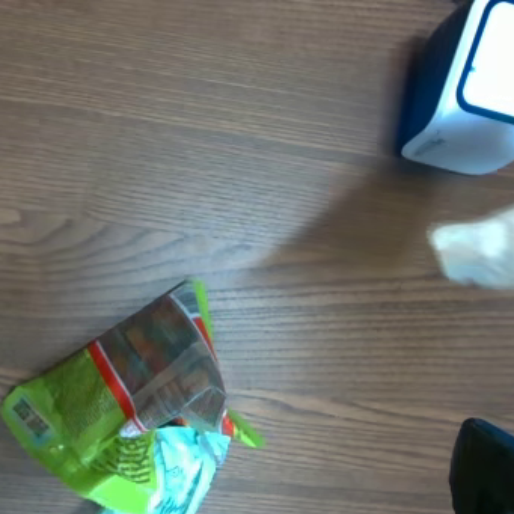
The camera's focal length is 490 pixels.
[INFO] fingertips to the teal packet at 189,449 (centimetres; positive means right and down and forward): +0.2, +18.9, +18.2
